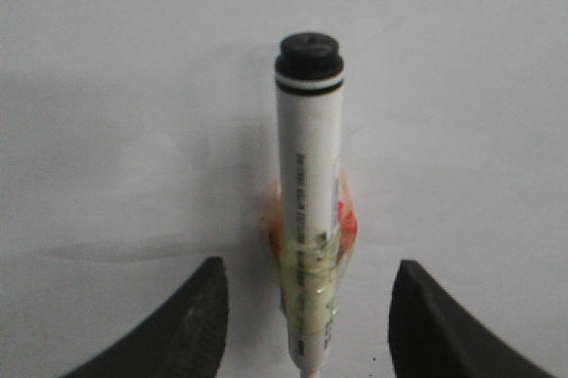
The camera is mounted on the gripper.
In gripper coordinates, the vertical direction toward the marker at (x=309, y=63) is up.
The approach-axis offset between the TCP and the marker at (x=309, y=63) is 0.9 cm.
